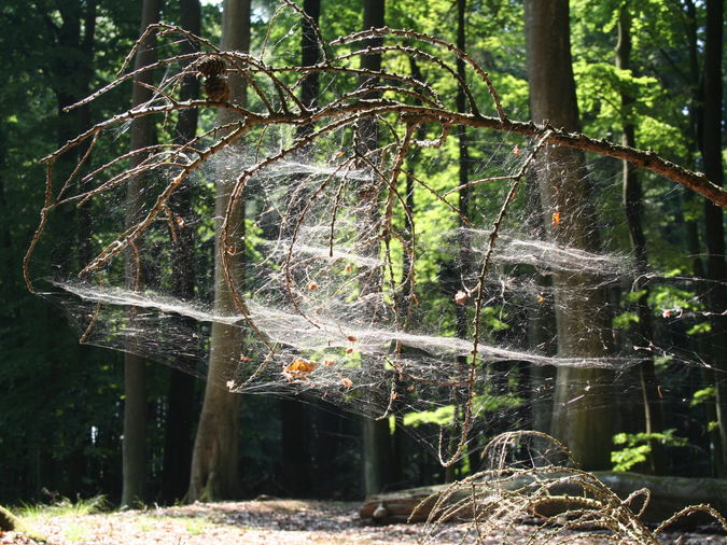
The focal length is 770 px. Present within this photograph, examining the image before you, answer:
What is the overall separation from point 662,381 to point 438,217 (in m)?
5.19

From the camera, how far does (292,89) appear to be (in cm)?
258

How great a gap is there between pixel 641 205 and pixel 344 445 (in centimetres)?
1344

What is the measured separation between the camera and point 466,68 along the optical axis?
15461 mm

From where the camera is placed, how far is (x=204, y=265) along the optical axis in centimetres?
939

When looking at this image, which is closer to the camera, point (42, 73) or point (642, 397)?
point (642, 397)

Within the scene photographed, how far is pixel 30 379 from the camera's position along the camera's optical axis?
15.2 meters

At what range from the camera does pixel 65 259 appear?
792cm

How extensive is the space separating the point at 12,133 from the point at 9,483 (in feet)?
25.4

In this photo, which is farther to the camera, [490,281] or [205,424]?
[205,424]

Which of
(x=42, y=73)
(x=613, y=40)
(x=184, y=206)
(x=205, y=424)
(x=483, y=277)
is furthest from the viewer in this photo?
(x=613, y=40)

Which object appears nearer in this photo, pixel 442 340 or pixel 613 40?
pixel 442 340

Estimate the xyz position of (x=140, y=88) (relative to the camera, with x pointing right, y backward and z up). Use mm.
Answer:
(-3563, -12419, 2935)

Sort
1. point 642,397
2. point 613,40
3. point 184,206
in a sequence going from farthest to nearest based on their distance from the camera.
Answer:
point 613,40
point 642,397
point 184,206

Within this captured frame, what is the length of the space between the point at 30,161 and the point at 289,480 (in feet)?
27.7

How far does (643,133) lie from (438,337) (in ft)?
27.3

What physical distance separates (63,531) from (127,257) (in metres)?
3.14

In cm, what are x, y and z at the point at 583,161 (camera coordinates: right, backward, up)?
(210, -739, 107)

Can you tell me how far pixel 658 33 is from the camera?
14.1 meters

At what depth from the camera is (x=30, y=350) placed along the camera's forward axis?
48.7ft

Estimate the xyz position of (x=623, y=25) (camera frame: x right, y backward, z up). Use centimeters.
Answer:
(459, -1366, 437)

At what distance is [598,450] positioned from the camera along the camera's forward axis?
7982 millimetres

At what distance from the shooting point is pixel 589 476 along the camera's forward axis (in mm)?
2380
